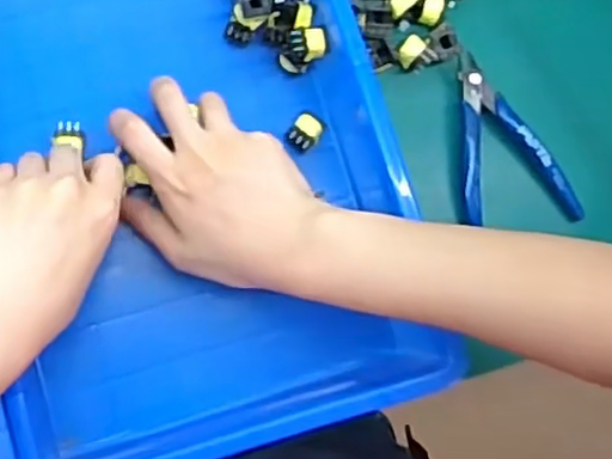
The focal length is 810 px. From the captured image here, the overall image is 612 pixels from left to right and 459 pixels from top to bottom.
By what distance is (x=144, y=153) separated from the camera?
44.0cm

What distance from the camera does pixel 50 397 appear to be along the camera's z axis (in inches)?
18.10

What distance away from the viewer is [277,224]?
42.8 cm

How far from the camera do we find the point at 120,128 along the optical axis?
0.439m

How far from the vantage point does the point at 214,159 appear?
17.32 inches

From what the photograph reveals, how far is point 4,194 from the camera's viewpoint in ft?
1.271

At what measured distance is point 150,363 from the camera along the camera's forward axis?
485 millimetres

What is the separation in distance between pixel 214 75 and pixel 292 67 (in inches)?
1.93

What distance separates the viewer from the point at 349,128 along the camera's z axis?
20.06 inches

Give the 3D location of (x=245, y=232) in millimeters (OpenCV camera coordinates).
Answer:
(-35, 1, 433)

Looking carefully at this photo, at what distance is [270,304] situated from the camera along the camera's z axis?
1.642 ft

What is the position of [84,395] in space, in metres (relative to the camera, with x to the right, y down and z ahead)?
(-0.133, 0.096, 0.468)

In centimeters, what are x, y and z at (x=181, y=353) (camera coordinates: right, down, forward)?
(-7.9, 7.4, 49.1)
